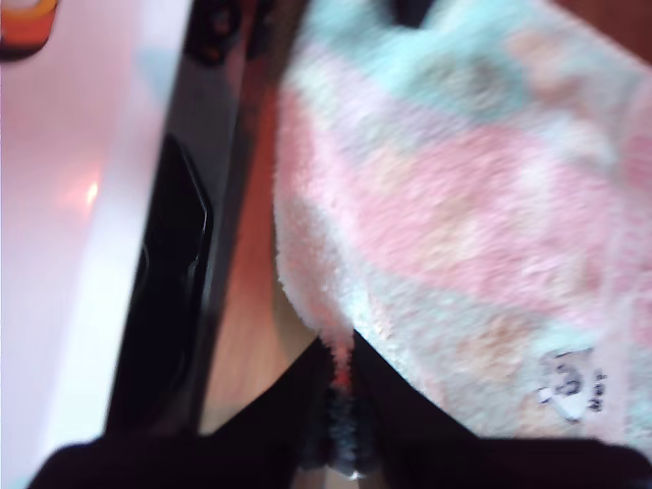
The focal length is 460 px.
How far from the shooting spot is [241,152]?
19.0cm

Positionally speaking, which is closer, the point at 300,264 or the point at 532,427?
the point at 300,264

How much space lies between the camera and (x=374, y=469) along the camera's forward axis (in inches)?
3.52

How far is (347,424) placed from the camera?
10.8cm

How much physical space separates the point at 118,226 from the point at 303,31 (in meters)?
0.11

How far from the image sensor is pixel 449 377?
0.20 meters

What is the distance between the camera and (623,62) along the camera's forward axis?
25.1 cm

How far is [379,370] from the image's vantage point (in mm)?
103

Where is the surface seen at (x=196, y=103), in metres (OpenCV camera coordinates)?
(-0.056, -0.058, 0.188)

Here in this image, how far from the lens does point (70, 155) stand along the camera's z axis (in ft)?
0.55

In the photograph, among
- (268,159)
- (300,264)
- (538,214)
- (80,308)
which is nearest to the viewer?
(300,264)

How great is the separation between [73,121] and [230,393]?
0.381 feet

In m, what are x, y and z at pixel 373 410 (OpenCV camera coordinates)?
(0.008, 0.031, 0.087)

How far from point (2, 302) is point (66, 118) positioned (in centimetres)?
6.8

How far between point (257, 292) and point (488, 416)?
11.3cm

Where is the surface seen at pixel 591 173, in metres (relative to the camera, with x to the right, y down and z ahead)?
(0.129, -0.037, 0.232)

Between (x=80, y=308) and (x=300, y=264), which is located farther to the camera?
(x=80, y=308)

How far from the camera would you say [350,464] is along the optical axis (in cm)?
10.8

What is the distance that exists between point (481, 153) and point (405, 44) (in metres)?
0.06

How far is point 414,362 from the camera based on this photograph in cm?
19.1

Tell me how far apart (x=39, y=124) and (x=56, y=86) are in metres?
0.02

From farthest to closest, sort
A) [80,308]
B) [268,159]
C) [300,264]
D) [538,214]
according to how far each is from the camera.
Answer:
[538,214], [268,159], [80,308], [300,264]

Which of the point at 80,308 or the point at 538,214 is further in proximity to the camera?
the point at 538,214
